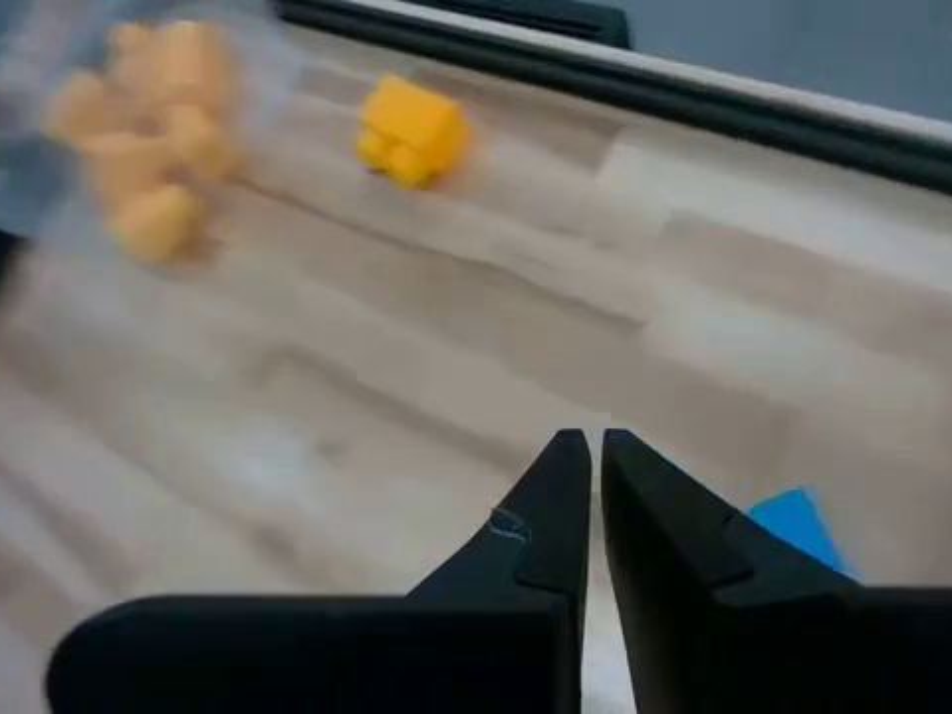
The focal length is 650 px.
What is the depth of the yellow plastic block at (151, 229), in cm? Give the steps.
Physical span ≈ 6.3 cm
Edges: (123, 249), (197, 199)
Span in pixels = √((197 − 123)² + (249 − 199)²) = 89 px
Depth = focal length × physical span ÷ span in pixels = 650 × 6.3 ÷ 89 = 46.0 cm
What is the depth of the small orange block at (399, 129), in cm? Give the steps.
Physical span ≈ 7.5 cm
Edges: (361, 110), (457, 157)
Span in pixels = √((457 − 361)² + (157 − 110)²) = 107 px
Depth = focal length × physical span ÷ span in pixels = 650 × 7.5 ÷ 107 = 45.6 cm
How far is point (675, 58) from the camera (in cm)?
140.6
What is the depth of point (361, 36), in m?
0.503
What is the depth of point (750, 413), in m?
0.348
